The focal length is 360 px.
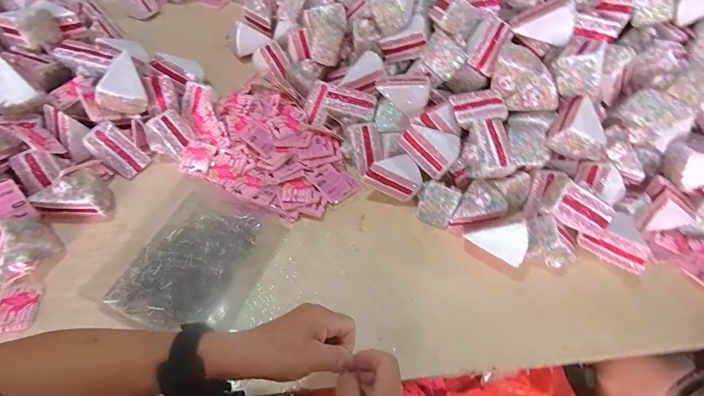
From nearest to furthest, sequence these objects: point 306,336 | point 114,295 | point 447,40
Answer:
point 306,336
point 114,295
point 447,40

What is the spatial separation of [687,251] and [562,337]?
26.7cm

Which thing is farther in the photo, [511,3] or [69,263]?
[511,3]

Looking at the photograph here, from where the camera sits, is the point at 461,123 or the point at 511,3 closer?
the point at 461,123

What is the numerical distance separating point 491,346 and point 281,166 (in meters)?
0.41

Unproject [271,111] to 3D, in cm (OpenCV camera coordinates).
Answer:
(-14.7, -15.8, 65.8)

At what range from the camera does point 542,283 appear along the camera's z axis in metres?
0.54

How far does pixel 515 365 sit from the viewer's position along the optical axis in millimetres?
481

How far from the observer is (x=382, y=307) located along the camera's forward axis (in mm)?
516

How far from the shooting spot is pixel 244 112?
2.122 ft

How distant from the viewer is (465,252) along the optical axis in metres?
0.56

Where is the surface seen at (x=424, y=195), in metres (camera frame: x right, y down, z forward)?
(0.113, -0.004, 0.559)

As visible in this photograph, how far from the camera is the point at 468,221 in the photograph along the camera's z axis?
0.55m

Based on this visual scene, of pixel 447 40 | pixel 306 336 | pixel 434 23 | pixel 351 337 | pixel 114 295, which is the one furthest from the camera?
pixel 434 23

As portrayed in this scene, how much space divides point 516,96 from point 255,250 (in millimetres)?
490

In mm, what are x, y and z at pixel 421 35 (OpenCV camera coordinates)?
(121, -285, 629)

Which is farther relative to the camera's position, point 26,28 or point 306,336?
point 26,28

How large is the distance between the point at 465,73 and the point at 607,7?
0.913 feet

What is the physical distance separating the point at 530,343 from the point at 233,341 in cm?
40.1

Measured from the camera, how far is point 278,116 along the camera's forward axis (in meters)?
0.66

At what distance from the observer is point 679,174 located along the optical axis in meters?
0.57

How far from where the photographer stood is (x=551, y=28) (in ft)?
1.89

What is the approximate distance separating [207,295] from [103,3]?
83.3 centimetres
